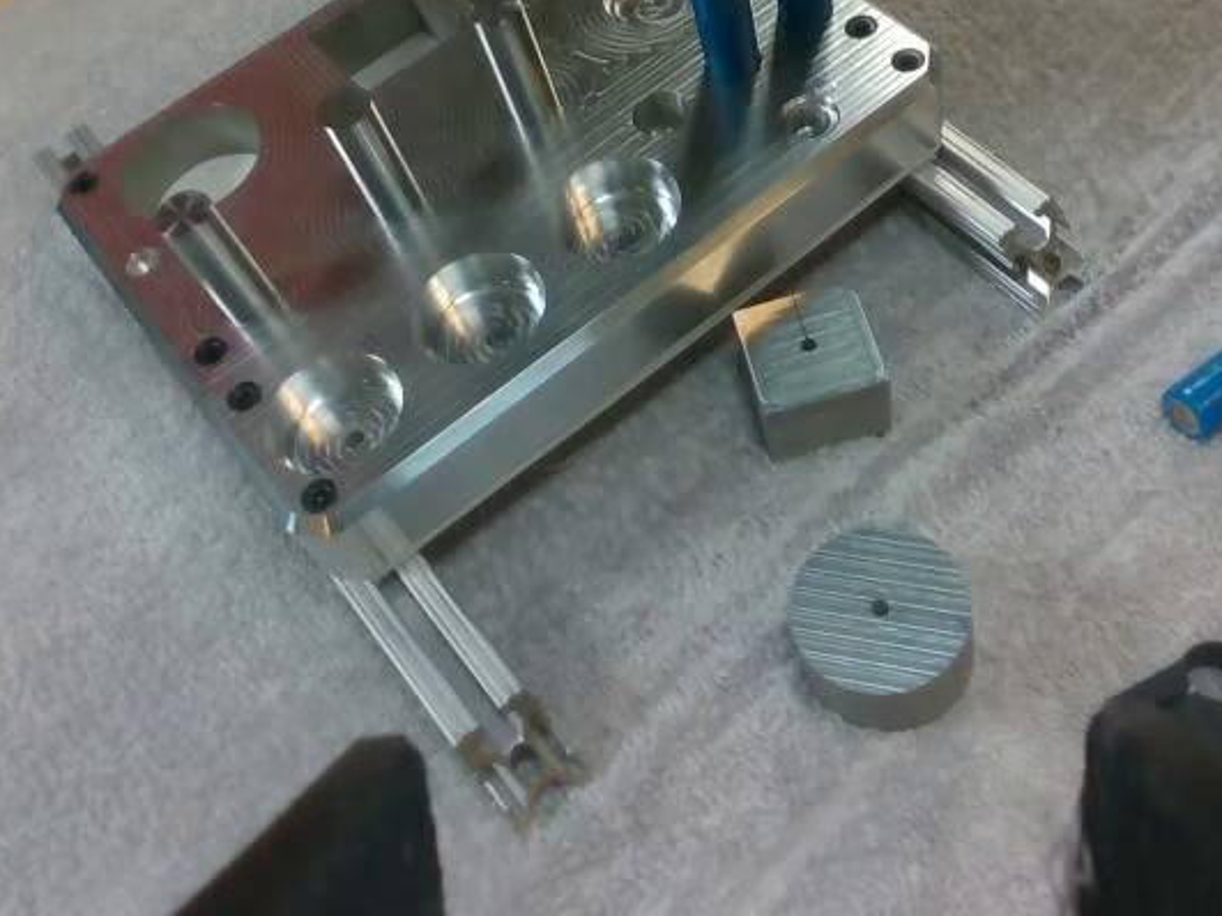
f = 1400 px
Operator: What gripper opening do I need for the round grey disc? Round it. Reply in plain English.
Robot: 2 inches wide.
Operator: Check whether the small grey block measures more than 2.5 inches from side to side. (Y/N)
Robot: N.
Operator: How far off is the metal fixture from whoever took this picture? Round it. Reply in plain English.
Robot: Estimated at 18 inches.
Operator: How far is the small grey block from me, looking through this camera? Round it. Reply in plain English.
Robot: 17 inches or so.
